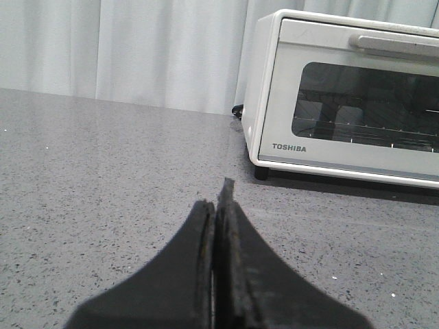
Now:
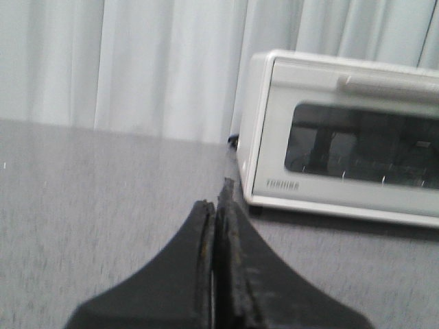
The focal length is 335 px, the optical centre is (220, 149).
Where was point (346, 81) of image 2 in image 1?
[358, 40]
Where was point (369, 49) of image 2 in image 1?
[379, 12]
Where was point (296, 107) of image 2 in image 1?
[305, 68]
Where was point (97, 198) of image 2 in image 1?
[101, 163]
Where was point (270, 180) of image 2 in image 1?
[277, 144]
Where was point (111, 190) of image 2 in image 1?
[115, 156]
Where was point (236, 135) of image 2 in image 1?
[241, 104]
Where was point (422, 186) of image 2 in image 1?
[433, 151]
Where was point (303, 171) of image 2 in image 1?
[310, 136]
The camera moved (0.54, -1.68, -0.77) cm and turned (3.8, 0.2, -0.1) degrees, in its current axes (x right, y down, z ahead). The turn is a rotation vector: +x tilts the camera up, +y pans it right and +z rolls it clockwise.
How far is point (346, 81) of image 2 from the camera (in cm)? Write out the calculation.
In image 1: (358, 40)
Lens distortion: small
Without the rotation = (358, 40) rotated by (-3.8, -0.2, 0.1) degrees = (354, 64)
Parallax in y = 64 - 81 = -17 px
Pixels from centre = 64 - 149 = -85 px
Depth = (focal length · move down - pixels from centre · move ahead) / parallax = (335 · (-1.68) - (-85) · (-0.77)) / (-17) = (-562.8 - 65.45) / (-17) = -628.25 / (-17) = 37.0 cm
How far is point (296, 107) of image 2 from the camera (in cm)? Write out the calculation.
In image 1: (305, 68)
Lens distortion: small
Without the rotation = (305, 68) rotated by (-3.8, -0.2, 0.1) degrees = (303, 91)
Parallax in y = 91 - 107 = -16 px
Pixels from centre = 91 - 149 = -58 px
Depth = (focal length · move down - pixels from centre · move ahead) / parallax = (335 · (-1.68) - (-58) · (-0.77)) / (-16) = (-562.8 - 44.66) / (-16) = -607.46 / (-16) = 38.0 cm
